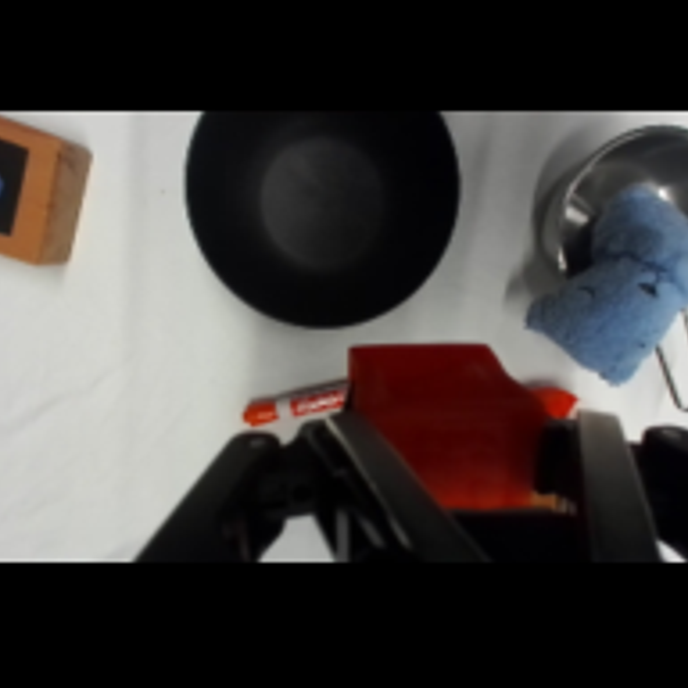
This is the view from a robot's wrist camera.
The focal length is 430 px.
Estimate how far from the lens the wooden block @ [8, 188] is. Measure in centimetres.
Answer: 28.9 centimetres
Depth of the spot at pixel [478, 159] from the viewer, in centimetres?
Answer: 33.6 centimetres
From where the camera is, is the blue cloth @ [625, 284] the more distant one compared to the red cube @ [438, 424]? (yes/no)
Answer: Yes
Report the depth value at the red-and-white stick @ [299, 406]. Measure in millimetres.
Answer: 355 millimetres
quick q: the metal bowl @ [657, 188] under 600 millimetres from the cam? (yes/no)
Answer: Yes
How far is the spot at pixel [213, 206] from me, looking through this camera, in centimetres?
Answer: 29.6 centimetres
